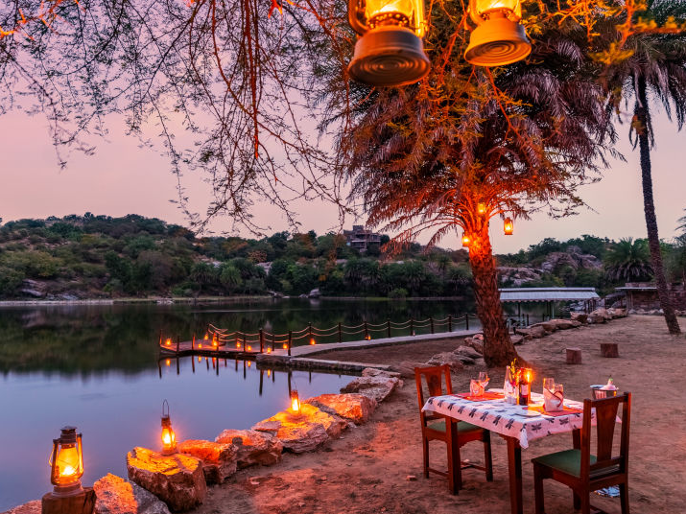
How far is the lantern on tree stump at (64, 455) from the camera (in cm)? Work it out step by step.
Opposite edges: (66, 426), (66, 492)
Physical size ≈ 33.4 cm
Size in the image = 492 − 426 = 66 px
Focal length ≈ 490 px
Depth = focal length × physical size / size in the image = 490 × 33.4 / 66 = 248.0 cm
